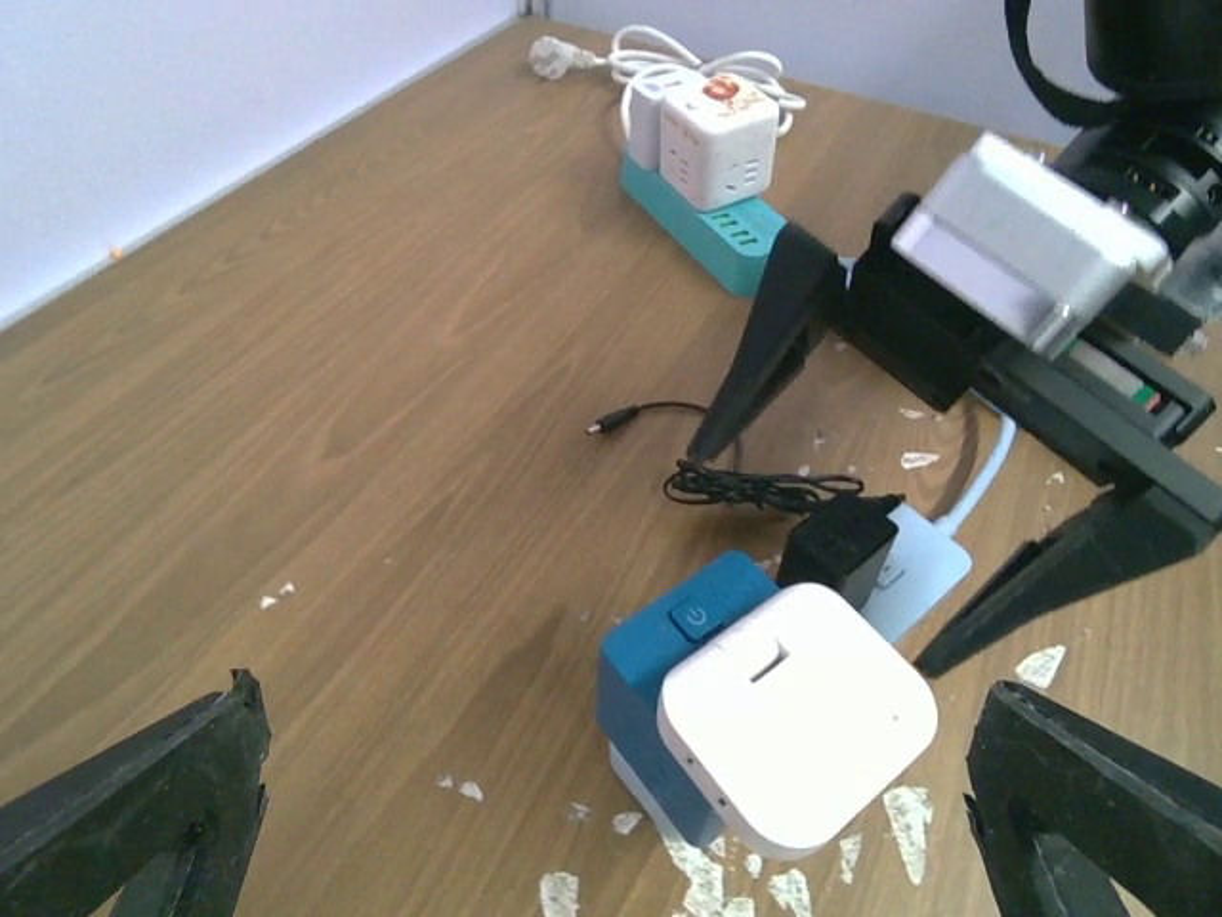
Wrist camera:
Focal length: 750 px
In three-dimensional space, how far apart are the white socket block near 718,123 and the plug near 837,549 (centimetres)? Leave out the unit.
29.0
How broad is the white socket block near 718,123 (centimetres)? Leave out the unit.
7.1
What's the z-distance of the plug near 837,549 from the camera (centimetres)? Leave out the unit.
25.9
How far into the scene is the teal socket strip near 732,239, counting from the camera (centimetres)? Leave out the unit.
46.1
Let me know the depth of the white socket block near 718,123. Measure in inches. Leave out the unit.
17.1
